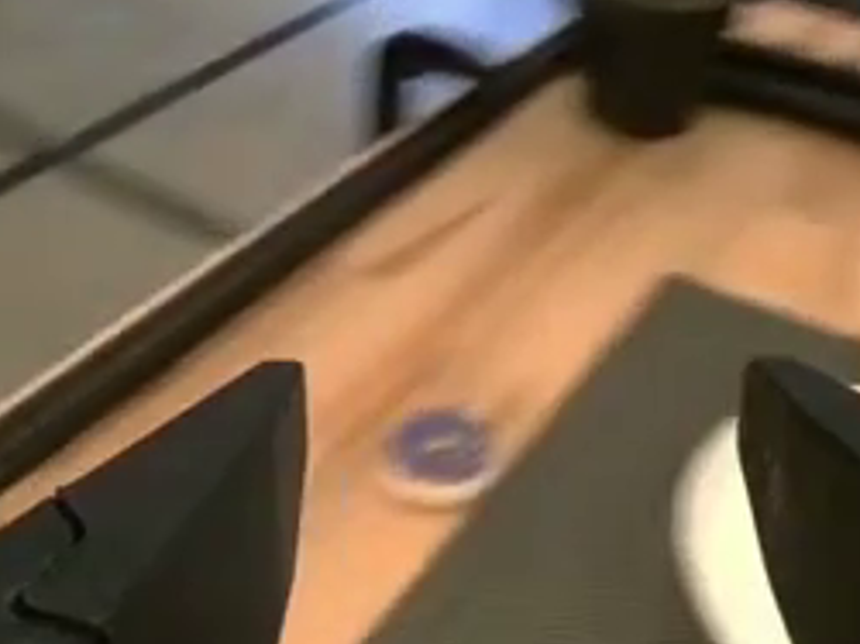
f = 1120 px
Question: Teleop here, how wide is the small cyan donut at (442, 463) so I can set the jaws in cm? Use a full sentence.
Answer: A grasp on the small cyan donut at (442, 463) requires a jaw opening of about 4.6 centimeters.

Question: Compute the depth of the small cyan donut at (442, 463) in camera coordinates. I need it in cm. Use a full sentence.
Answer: Measured from the camera, the small cyan donut at (442, 463) is 47.5 centimeters away.

